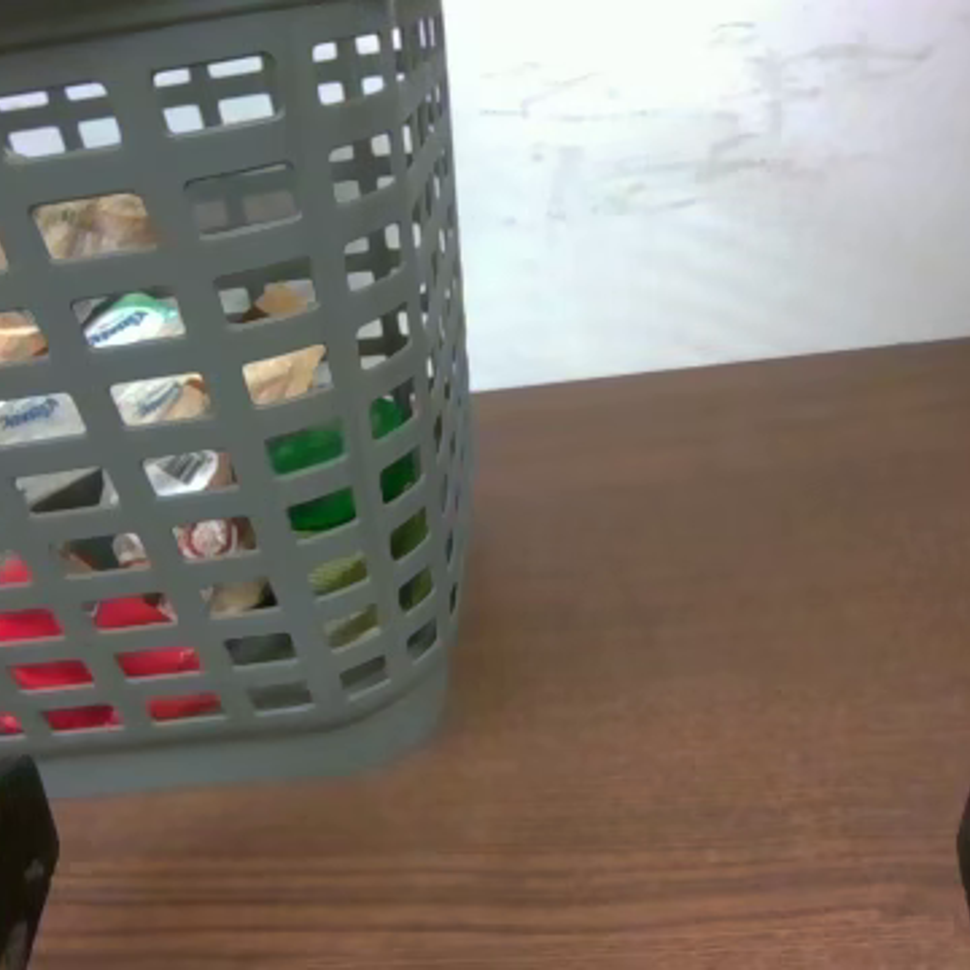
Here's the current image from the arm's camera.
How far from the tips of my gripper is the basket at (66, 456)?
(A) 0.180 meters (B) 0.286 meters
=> (A)
